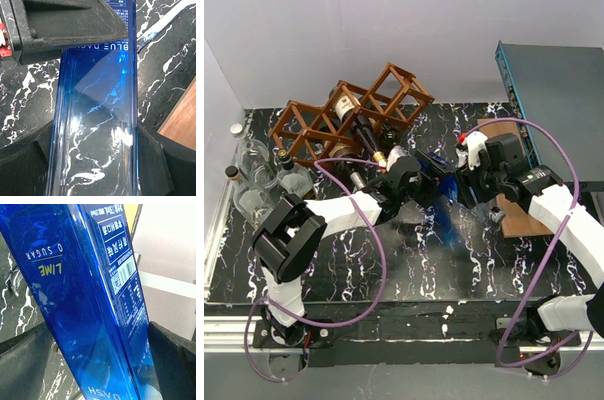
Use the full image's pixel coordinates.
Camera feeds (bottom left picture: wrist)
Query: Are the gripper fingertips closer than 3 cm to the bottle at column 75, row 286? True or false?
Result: false
